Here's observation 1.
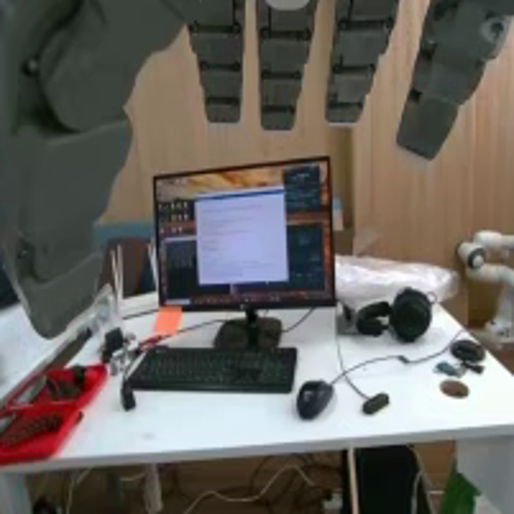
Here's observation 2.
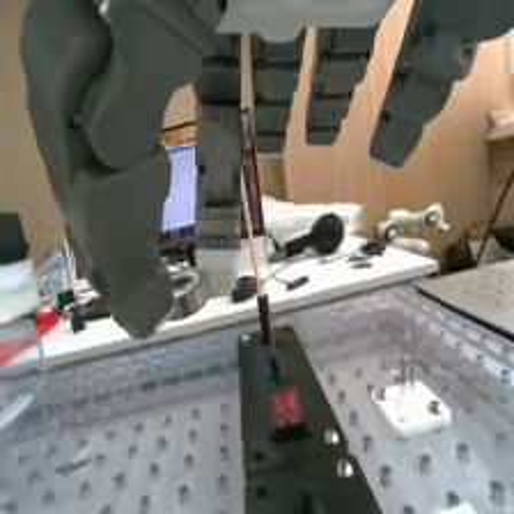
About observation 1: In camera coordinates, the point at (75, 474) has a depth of 1.70m.
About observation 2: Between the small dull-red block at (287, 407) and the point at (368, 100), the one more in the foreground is the small dull-red block at (287, 407).
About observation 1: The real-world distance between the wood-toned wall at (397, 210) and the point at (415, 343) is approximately 1.61m.
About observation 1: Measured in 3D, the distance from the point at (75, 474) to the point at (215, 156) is 1.72m.
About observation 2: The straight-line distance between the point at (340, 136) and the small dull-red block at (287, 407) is 2.56m.
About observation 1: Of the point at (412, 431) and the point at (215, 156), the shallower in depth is the point at (412, 431).
